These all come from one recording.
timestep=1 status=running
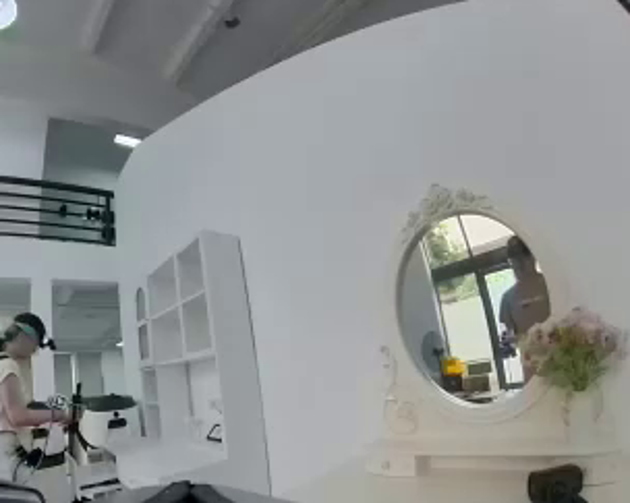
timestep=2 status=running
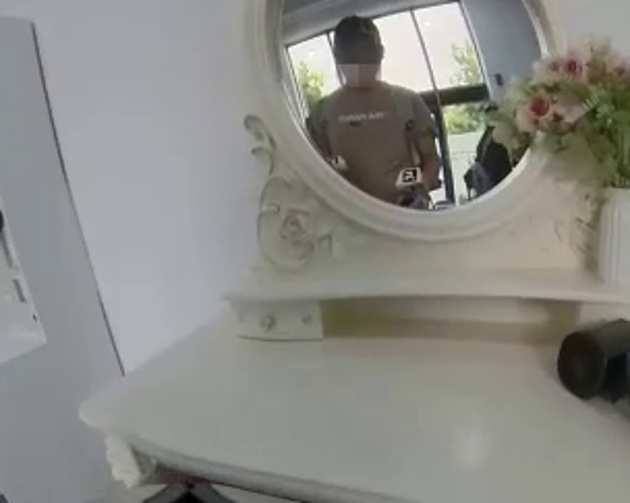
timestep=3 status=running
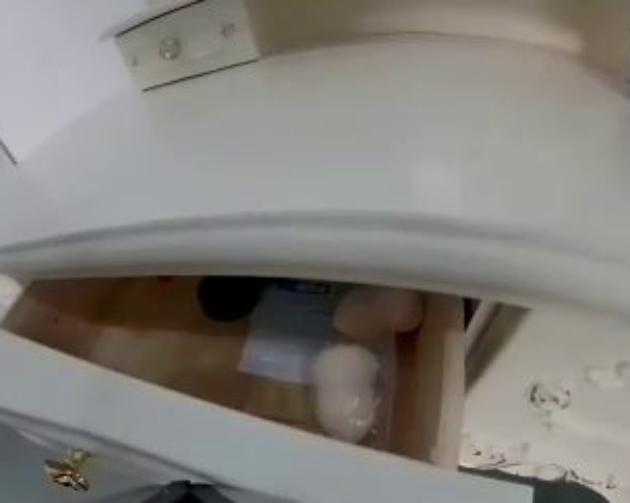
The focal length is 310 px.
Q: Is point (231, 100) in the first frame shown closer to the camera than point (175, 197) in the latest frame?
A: No.
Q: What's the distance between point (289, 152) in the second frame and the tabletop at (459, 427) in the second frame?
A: About 0.49 m.
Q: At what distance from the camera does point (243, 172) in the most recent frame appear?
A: About 0.14 m.
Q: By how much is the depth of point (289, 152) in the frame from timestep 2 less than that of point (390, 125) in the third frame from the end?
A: 0.64 m.
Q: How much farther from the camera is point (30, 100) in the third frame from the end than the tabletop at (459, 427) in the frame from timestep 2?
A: 2.62 m.
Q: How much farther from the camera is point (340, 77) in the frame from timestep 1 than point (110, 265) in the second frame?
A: 0.56 m.
